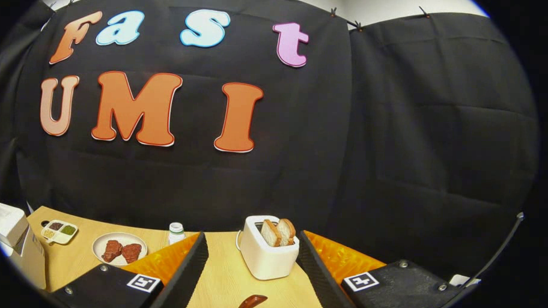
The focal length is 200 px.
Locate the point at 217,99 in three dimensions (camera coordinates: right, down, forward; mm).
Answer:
(-219, -247, 715)

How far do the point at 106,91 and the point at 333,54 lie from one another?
1.112m

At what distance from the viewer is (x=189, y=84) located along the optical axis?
2.136 ft

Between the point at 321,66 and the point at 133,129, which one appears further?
the point at 321,66

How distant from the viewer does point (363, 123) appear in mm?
887

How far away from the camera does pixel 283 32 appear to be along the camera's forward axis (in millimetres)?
759

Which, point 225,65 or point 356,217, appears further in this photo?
point 356,217

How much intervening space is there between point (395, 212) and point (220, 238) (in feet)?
2.430

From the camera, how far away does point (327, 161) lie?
3.255 feet

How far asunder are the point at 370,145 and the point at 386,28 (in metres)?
0.826

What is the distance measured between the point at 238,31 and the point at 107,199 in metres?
1.028

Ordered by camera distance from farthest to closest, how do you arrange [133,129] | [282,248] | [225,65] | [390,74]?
[390,74] > [225,65] > [133,129] > [282,248]

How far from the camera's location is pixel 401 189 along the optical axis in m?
0.683

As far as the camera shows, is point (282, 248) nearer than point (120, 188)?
Yes

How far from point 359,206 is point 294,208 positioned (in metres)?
0.337

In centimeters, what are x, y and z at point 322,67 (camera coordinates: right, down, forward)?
(26.1, -49.9, 88.5)

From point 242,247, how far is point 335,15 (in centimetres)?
147.2

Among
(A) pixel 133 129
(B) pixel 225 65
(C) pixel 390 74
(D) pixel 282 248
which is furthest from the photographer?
(C) pixel 390 74

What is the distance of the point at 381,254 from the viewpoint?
2.152 ft

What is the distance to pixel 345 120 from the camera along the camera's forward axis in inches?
39.32

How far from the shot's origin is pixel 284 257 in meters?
0.453

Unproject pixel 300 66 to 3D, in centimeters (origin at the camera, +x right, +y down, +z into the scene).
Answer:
(13.9, -47.2, 83.4)

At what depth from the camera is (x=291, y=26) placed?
767 millimetres
